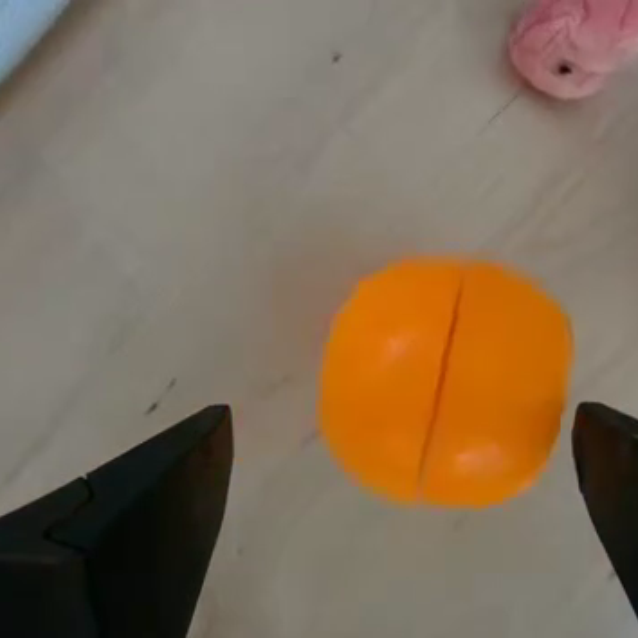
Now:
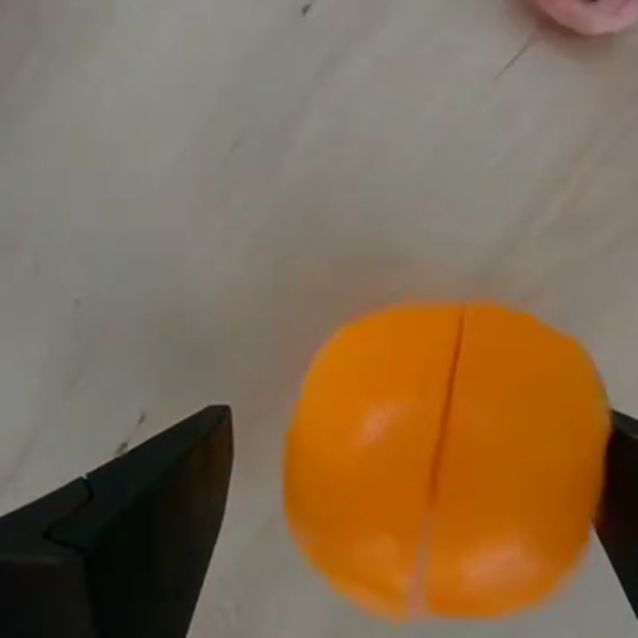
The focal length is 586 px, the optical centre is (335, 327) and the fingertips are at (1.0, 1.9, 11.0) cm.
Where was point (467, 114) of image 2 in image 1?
[462, 151]
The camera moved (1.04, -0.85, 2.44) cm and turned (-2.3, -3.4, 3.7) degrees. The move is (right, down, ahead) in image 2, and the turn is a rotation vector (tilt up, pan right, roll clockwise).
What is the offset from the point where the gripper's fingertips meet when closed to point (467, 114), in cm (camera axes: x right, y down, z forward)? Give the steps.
Match in image 1: (462, 151)
Lens distortion: small
Corrected for the turn = (462, 151) rotated by (2.3, 3.4, -3.7) degrees = (488, 113)
Shift in x = 488 - 467 = 21 px
Pixels from centre = 488 - 335 = 153 px
Depth = (focal length * move right - pixels from centre * move ahead) / shift = (586 * 1.04 - 153 * 2.44) / 21 = (609.44 - 373.32) / 21 = 236.12 / 21 = 11.2 cm
Right of the camera = (x - centre x) * depth / focal length = (467 - 335) * 11.2 / 586 = 2.5 cm
Down from the camera = (y - centre y) * depth / focal length = (114 - 327) * 11.2 / 586 = -4.1 cm
From the fingertips = (right, down, depth) - fingertips = (2.5, -4.1, 11.2) - (1.0, 1.9, 11.0) = (1.5, -6.0, 0.2) cm
If I closed now, would that point be between the fingertips? no
